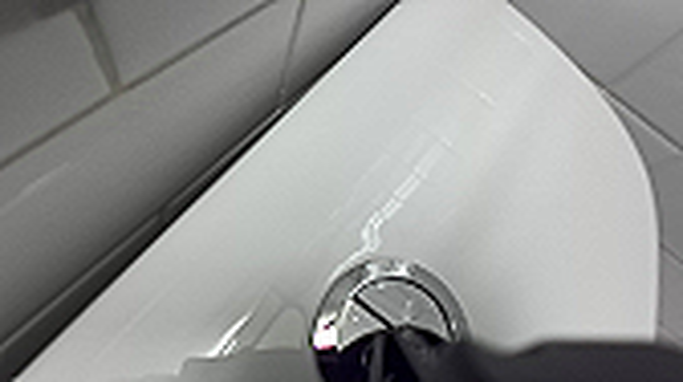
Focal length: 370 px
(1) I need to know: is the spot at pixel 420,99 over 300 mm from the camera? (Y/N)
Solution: N
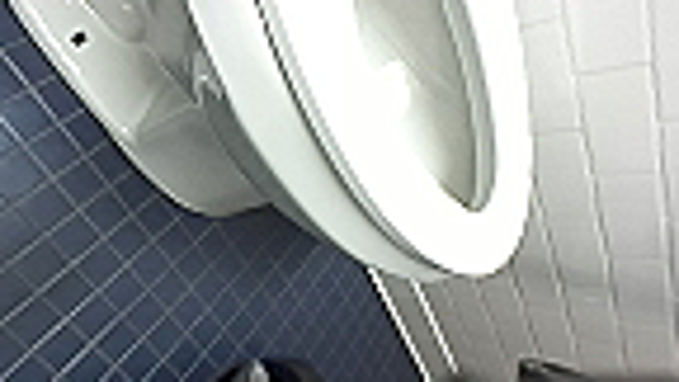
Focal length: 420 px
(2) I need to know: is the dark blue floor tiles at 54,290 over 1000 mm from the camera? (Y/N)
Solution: N
